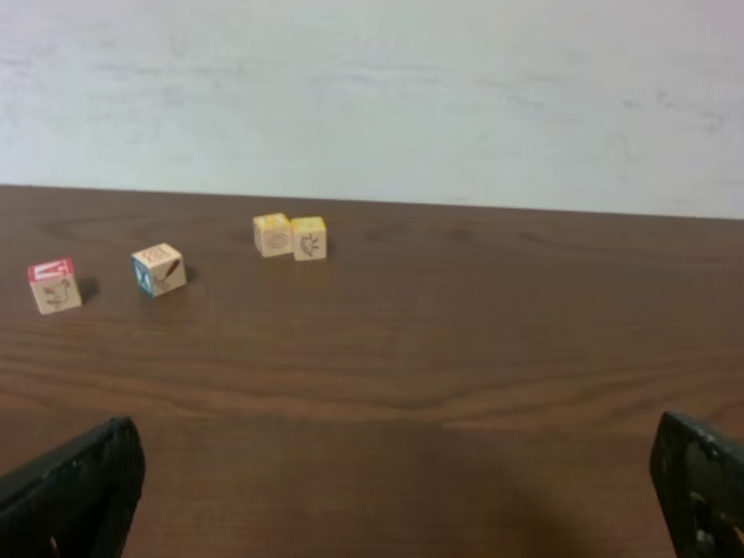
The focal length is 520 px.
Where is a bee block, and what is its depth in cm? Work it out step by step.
Pixel: (50, 277)
Edge pixels: (48, 263), (60, 311)
Size in the image = √((60 - 48)² + (311 - 263)²) = 49 px
True size ≈ 3.8 cm
Distance = focal length · true size / size in the image = 520 · 3.8 / 49 = 40.3 cm
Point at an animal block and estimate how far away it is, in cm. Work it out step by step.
Pixel: (159, 269)
Edge pixels: (152, 246), (167, 292)
Size in the image = √((167 - 152)² + (292 - 246)²) = 48 px
True size ≈ 3.9 cm
Distance = focal length · true size / size in the image = 520 · 3.9 / 48 = 42.2 cm
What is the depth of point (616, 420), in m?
0.32
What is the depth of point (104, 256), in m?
0.47
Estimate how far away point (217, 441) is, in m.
0.30
